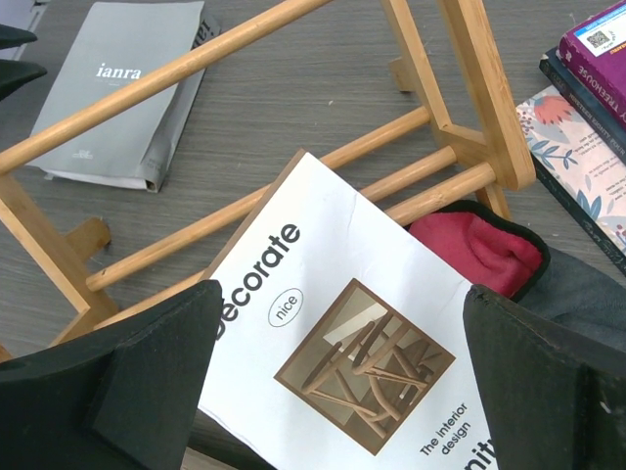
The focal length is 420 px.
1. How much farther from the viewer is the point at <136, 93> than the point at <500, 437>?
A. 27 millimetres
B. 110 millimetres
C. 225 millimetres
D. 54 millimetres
C
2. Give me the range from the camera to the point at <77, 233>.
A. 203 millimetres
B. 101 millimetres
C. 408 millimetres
C
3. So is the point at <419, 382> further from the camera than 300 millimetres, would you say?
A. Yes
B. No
B
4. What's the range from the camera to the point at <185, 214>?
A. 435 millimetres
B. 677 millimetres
A
